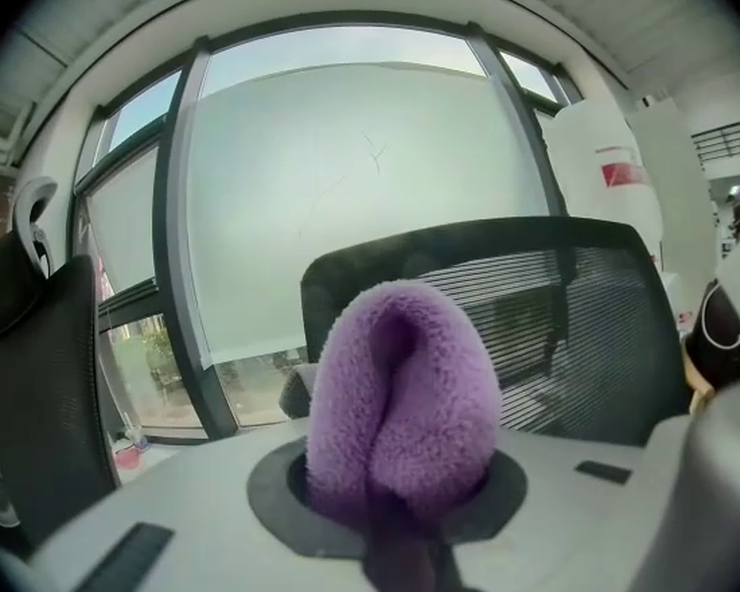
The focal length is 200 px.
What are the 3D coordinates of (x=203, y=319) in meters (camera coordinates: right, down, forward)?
(-0.673, 0.088, 0.695)

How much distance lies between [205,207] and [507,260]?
995 millimetres

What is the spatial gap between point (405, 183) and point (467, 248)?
2.329 ft

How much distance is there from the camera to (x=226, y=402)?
694 mm

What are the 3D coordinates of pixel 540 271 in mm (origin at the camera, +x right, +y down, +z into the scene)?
(172, -27, 168)

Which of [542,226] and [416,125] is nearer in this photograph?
[542,226]

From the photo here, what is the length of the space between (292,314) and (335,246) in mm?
299

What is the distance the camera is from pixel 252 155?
672 millimetres

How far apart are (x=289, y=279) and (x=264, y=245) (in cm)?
16.2

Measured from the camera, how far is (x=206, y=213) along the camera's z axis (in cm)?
67.0

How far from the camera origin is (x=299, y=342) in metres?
0.75

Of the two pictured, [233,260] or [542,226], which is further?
[233,260]

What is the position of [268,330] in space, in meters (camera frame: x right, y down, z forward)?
(-0.391, 0.129, 0.733)

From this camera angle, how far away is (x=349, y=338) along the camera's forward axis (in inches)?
2.50

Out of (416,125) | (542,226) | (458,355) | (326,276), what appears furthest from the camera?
(416,125)

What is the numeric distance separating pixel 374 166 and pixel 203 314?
0.90 metres

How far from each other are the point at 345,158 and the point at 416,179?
29.7 cm

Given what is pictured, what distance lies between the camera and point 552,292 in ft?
0.53

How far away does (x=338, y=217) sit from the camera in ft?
2.41

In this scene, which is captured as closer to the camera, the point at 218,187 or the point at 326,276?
the point at 326,276

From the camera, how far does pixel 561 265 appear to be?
169mm

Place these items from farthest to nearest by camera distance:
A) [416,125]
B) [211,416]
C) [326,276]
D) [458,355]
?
1. [416,125]
2. [211,416]
3. [326,276]
4. [458,355]

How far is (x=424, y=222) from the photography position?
2.532 ft
